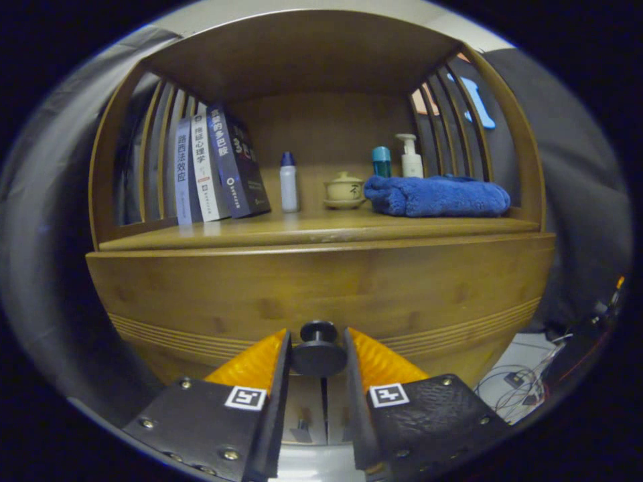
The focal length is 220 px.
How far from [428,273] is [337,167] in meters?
0.412

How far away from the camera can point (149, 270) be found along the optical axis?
0.454 ft

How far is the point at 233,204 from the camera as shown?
34.4 cm

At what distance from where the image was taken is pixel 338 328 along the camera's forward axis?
5.73 inches

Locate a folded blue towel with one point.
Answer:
(437,195)

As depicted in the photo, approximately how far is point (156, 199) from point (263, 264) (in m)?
0.296

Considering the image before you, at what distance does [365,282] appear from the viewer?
0.141m

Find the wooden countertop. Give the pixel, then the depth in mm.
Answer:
[300, 231], 158 mm

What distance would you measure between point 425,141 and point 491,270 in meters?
0.443

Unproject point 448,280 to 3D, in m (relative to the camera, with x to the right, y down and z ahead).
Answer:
(0.095, 0.033, 0.142)

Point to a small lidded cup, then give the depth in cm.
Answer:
(345, 191), 39.0 cm

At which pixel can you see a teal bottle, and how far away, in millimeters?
[382, 161], 393 millimeters

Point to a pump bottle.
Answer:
(410,157)

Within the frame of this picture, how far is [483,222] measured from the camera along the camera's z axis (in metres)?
0.171

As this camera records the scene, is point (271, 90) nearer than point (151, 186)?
No

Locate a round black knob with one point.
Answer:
[318, 333]

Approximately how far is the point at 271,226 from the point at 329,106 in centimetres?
46.0

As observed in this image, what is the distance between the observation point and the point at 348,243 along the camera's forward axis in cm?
15.2

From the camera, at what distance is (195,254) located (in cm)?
13.8

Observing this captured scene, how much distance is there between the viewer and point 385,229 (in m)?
0.158

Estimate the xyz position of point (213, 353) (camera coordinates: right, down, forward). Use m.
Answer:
(-0.094, 0.111, 0.150)

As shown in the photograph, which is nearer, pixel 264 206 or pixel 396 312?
pixel 396 312

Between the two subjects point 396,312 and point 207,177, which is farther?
point 207,177
